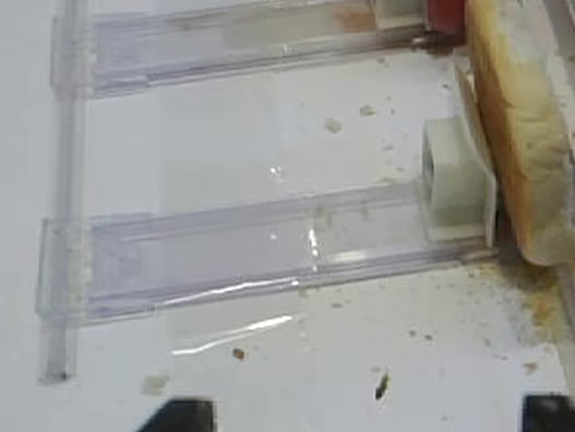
### Of the point at column 351, row 124 and the point at column 504, row 2, which has the smaller depth?
the point at column 504, row 2

### i need the depth for the point at column 217, row 169
about 35.4 cm

### If I'm looking through this camera, how far away is the point at column 386, row 22?
about 37.4 cm

### I need the actual distance from the point at column 386, row 22 to the point at column 142, row 194, not the on-screen one.
about 11.7 cm

### In this picture, how far from the camera is the point at column 335, row 219?
about 33.5 cm

### Find the distance between the point at column 107, row 293 and the camera.
about 32.9 cm

### Depth of the point at column 142, row 194 from the viewer?
about 35.1 cm

